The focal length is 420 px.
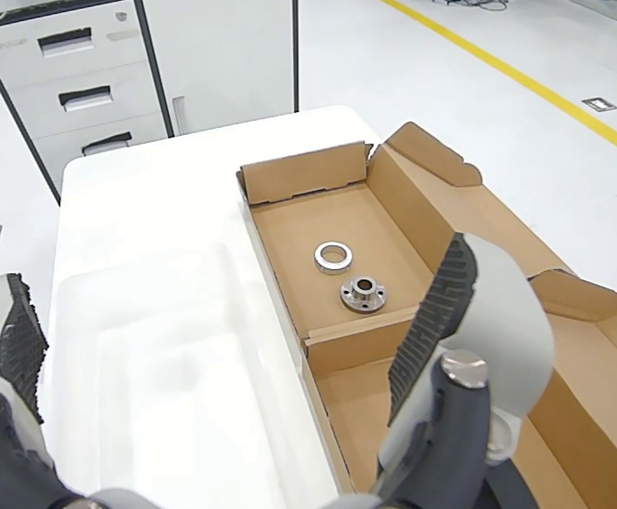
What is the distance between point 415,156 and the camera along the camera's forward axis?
0.725 metres

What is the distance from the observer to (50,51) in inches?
34.49

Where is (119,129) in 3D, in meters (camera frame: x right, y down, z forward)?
(-0.508, -0.334, 1.055)

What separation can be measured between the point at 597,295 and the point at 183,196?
0.599m

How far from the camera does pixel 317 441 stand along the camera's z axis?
0.426 metres

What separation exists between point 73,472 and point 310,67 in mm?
2624

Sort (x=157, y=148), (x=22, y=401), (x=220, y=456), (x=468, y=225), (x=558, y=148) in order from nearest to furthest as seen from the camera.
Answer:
(x=22, y=401)
(x=220, y=456)
(x=468, y=225)
(x=157, y=148)
(x=558, y=148)

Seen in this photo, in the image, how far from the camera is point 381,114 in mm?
2188

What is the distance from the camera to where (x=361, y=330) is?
1.456 ft

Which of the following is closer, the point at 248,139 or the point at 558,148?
the point at 248,139

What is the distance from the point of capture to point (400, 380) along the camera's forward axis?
0.330ft

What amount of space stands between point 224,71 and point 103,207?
1.804 ft

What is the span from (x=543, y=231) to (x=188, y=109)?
4.363 ft

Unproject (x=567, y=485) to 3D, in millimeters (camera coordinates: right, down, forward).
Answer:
(233, 209, 406)

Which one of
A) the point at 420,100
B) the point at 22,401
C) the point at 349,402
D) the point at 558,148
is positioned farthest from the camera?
the point at 420,100

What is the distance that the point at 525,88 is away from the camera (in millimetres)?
2342

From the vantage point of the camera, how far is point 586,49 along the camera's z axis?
8.756 feet

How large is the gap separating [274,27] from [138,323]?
0.821 m

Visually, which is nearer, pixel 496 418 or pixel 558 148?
pixel 496 418

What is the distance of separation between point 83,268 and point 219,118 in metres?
0.684

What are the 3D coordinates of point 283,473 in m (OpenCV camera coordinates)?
(-0.026, 0.209, 0.404)

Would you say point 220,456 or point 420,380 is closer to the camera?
point 420,380

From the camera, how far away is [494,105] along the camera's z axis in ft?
7.334
